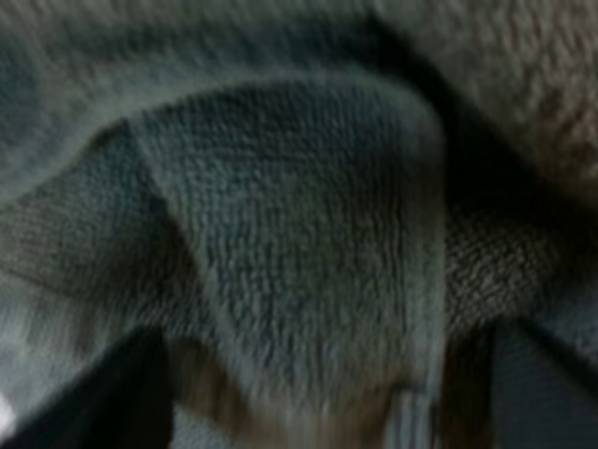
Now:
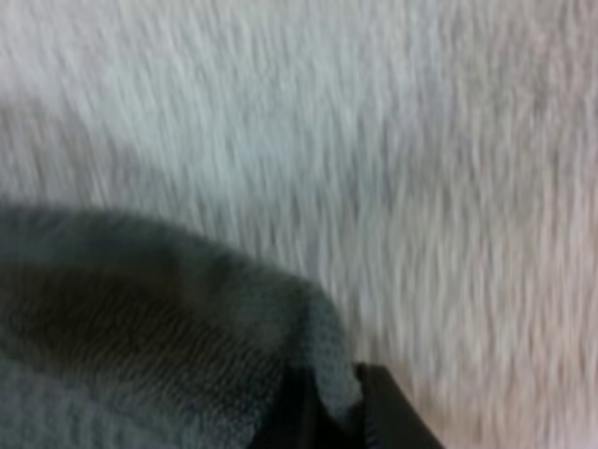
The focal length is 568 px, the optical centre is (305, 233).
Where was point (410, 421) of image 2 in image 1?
on the gripper
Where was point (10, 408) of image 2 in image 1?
out of view
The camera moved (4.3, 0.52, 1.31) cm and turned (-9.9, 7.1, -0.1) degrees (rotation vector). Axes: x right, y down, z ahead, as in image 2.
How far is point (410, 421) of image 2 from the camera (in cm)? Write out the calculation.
Match in image 1: it moves with the camera, so can't triangulate
Depth by eye ≈ 7.5 cm
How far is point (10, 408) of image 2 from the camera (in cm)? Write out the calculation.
Match in image 1: out of view, so can't triangulate
Depth by eye ≈ 12.5 cm
